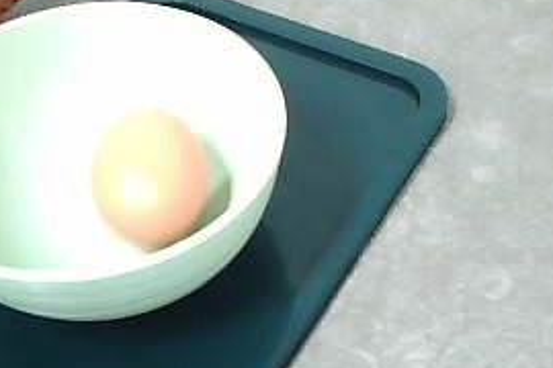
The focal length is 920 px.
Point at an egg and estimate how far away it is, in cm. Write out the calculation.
Location: (150, 162)
Endpoints: (93, 178), (207, 178)
Span in pixels = 207 - 93 = 114 px
Physical span: about 4.2 cm
Depth = focal length * physical span / span in pixels = 920 * 4.2 / 114 = 33.9 cm
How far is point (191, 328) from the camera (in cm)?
33.3
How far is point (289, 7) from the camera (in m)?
0.448
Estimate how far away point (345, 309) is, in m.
0.342
